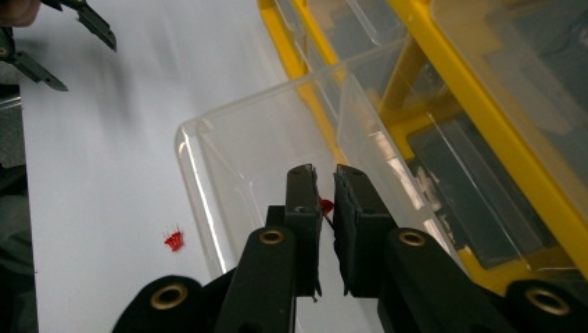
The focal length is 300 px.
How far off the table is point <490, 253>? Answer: Its height is 11.2 cm.
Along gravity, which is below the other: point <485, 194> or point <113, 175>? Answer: It's point <113, 175>.
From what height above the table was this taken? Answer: It's 30.1 cm up.
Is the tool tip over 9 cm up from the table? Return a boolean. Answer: True.
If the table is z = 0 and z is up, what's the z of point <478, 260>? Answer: Its height is 11.2 cm.
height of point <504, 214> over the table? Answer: It's 11.9 cm up.
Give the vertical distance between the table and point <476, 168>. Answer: It's 12.2 cm up.
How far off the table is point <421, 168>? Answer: It's 11.5 cm up.
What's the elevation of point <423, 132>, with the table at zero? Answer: Its height is 11.8 cm.
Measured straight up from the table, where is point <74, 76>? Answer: It's 0.0 cm up.
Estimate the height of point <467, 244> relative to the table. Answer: Its height is 11.2 cm.
